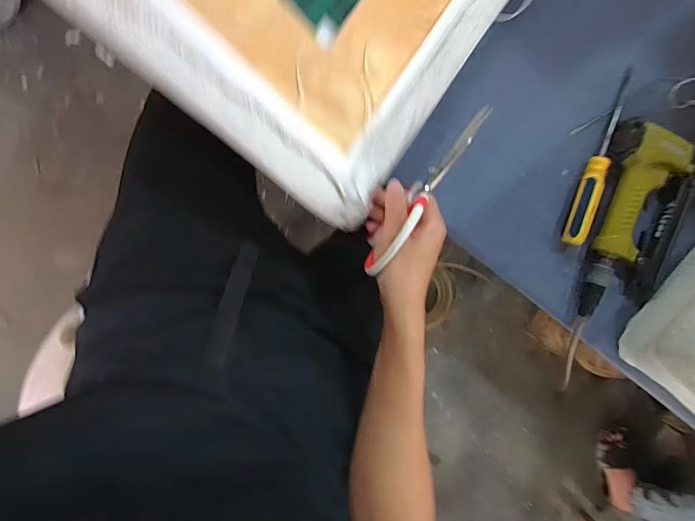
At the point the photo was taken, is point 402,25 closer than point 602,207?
Yes

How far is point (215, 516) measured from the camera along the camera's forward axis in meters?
0.314

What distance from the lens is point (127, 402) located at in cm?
30.8

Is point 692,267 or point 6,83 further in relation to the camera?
point 6,83

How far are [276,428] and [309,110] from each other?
0.294m

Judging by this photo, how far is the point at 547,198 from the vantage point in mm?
527

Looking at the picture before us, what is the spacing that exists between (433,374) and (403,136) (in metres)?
1.055

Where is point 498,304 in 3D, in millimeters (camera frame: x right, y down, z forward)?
(484, 140, 1287)

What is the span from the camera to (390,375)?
395 millimetres

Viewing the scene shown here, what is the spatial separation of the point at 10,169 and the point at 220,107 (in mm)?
1175

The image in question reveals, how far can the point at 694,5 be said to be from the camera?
536mm

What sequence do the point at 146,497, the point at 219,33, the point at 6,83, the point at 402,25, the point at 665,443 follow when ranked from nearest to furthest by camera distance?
1. the point at 146,497
2. the point at 219,33
3. the point at 402,25
4. the point at 6,83
5. the point at 665,443

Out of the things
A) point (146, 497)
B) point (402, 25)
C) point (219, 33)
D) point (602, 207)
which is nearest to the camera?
point (146, 497)

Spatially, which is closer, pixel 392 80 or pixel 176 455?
pixel 176 455

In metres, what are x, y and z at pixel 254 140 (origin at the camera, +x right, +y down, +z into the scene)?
(-0.088, -0.113, 0.380)

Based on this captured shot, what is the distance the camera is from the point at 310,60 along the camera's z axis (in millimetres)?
383

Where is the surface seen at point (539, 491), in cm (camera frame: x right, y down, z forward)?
(64.9, 77.8, 136.2)

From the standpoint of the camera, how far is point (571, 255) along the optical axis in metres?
0.532

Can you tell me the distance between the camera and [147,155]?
48.6 centimetres

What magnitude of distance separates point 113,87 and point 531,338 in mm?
1461

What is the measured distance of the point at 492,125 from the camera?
0.512 m

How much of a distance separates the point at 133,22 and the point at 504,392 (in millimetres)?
1402

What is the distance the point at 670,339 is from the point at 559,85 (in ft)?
1.075
